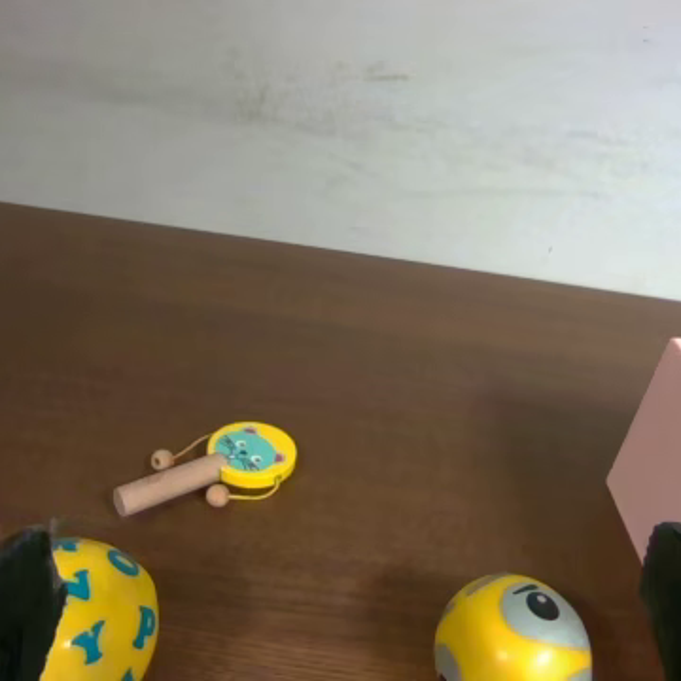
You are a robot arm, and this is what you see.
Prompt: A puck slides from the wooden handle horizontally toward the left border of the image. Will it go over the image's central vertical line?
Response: No.

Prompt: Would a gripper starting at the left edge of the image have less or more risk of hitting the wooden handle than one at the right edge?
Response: More.

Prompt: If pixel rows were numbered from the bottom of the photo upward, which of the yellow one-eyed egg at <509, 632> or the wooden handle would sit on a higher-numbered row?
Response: The wooden handle.

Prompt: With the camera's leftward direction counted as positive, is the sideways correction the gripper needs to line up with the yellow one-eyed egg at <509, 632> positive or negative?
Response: Negative.

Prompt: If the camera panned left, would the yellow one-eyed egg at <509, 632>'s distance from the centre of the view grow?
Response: Yes.

